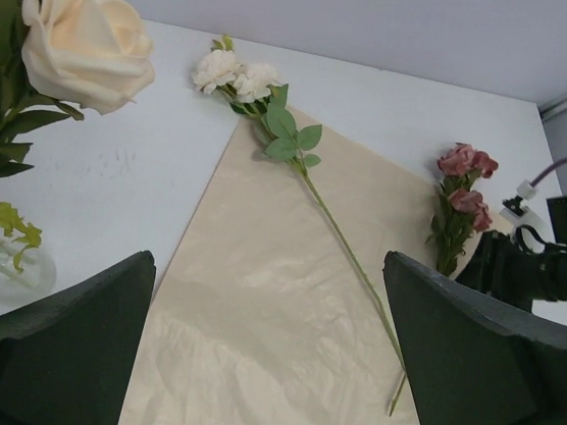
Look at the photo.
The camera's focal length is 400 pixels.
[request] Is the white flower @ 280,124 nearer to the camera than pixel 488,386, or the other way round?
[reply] pixel 488,386
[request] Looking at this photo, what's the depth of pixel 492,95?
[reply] 815mm
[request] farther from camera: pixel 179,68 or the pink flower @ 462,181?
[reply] the pink flower @ 462,181
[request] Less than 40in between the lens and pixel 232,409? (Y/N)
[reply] Y
